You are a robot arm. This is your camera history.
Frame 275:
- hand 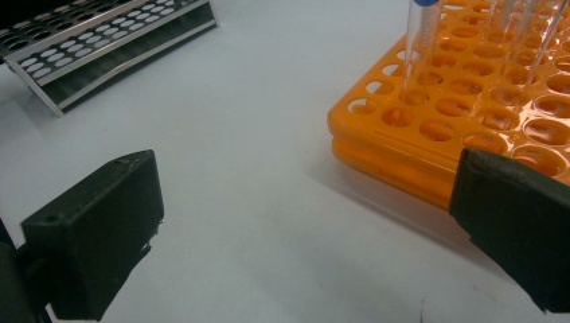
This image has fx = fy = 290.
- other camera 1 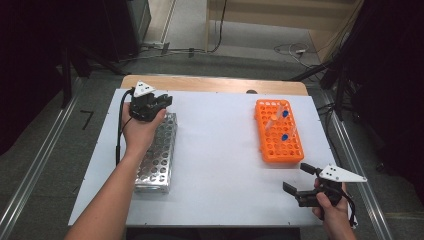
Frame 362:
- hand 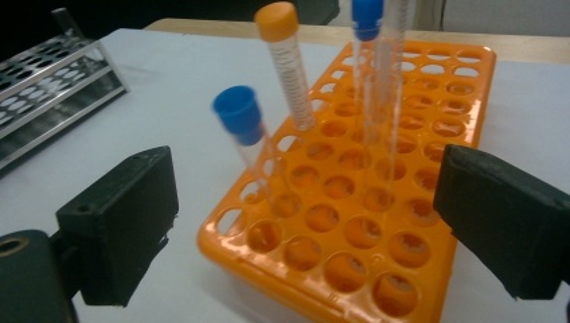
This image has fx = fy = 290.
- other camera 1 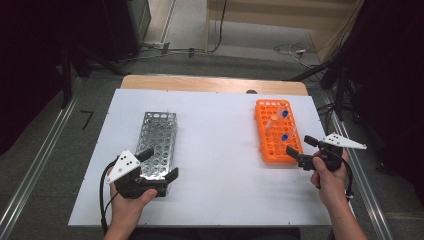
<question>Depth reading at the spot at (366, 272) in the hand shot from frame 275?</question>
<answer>About 0.159 meters.</answer>
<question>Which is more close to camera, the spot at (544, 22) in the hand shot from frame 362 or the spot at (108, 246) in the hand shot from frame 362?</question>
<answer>The spot at (108, 246) in the hand shot from frame 362, I think.</answer>
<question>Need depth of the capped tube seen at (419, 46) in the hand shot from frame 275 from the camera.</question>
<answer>0.149 meters or so.</answer>
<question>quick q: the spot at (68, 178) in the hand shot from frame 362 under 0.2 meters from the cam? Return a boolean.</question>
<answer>false</answer>
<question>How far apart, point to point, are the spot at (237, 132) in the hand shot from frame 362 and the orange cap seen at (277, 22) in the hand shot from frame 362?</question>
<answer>Just about 0.069 meters.</answer>
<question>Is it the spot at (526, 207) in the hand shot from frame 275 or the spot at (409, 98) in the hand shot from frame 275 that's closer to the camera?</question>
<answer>That would be the spot at (526, 207) in the hand shot from frame 275.</answer>
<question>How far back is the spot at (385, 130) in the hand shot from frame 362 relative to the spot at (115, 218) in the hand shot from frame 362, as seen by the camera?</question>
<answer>0.073 meters, approximately.</answer>
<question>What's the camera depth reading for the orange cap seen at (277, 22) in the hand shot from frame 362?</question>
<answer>Depth: 0.144 meters.</answer>
